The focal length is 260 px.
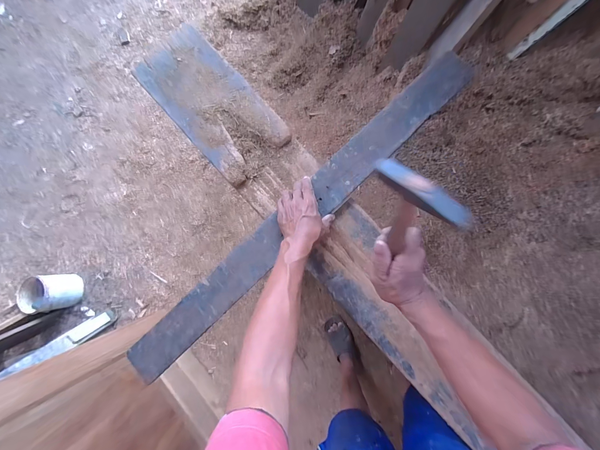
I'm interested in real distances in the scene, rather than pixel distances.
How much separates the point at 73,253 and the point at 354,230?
1.69 metres

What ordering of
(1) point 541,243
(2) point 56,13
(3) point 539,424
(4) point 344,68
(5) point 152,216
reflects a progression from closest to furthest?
1. (3) point 539,424
2. (1) point 541,243
3. (4) point 344,68
4. (5) point 152,216
5. (2) point 56,13

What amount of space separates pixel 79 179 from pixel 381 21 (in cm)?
174.7

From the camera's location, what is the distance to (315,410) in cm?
118.8

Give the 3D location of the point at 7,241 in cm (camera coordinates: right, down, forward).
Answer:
(-177.2, 9.9, 155.5)

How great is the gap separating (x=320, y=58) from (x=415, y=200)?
1.19 meters

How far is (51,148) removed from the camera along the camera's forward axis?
1564mm

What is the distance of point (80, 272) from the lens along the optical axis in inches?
56.26

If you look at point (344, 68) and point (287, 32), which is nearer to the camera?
point (344, 68)

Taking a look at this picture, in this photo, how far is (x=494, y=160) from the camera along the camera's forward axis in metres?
0.80

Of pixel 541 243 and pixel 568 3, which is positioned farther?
pixel 541 243

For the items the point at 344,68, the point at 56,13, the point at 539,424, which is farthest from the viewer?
the point at 56,13

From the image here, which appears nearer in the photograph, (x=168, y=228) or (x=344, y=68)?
(x=344, y=68)

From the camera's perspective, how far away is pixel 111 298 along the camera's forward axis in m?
1.38

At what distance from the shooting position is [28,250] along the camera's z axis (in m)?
1.51

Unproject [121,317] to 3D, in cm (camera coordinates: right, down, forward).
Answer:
(-94.5, 49.2, 136.2)

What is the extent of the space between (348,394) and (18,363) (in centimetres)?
128.0

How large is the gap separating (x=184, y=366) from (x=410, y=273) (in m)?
1.23

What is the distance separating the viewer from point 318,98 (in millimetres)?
1204

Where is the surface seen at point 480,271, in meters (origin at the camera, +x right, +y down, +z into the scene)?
(0.616, 0.158, 0.875)

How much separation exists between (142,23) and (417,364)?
2.11m

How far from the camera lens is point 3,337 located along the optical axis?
115.3cm

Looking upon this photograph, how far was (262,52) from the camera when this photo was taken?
1.38m
